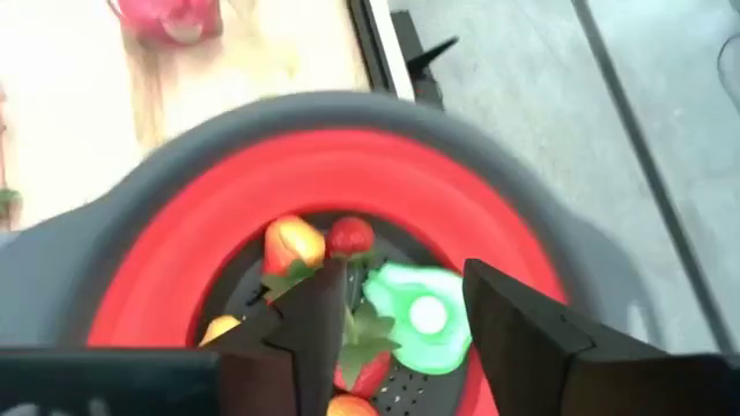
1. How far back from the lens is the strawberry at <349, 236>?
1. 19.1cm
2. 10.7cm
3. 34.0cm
1.
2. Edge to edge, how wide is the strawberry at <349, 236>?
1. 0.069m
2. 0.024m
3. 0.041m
2.
